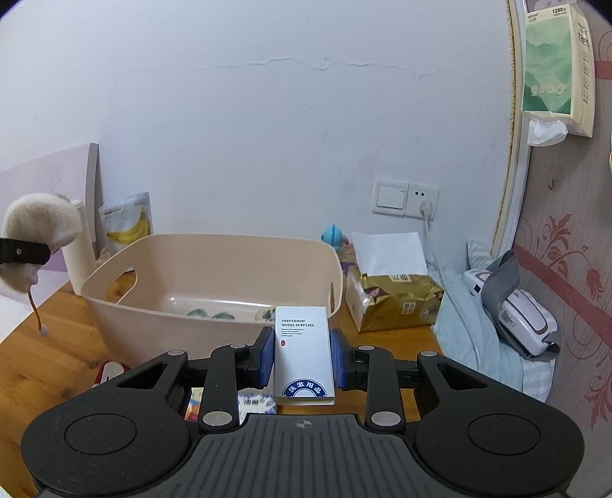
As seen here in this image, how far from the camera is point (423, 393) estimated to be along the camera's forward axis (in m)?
0.08

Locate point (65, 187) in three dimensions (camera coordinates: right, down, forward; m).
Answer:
(-0.722, -0.250, 0.619)

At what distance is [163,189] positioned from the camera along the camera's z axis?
2.291 ft

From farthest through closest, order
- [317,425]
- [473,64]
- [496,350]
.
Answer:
1. [473,64]
2. [496,350]
3. [317,425]

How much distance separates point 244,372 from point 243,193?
0.66 metres

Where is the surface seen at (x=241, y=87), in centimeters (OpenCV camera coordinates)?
(-14.8, -44.0, 58.0)

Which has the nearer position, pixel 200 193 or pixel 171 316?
pixel 171 316

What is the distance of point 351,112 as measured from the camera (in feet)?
1.98

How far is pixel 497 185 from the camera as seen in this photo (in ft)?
2.13

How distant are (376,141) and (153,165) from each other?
0.59m

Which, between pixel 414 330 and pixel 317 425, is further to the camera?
pixel 414 330

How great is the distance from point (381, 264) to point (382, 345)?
131 millimetres

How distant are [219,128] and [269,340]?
65.9cm

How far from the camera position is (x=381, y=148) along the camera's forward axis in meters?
0.64

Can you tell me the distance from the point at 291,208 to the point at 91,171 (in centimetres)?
60.9

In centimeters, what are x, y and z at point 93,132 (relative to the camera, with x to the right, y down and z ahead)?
(-62.5, -41.1, 61.3)

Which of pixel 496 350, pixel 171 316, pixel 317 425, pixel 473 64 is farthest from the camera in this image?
pixel 473 64

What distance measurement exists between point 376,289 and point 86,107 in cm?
93.9

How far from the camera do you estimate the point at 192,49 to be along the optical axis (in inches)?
20.79

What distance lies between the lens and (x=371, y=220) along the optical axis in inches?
28.35

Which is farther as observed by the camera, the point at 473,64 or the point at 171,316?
the point at 473,64

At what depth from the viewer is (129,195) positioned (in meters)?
0.70

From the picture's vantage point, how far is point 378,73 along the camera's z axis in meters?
0.55
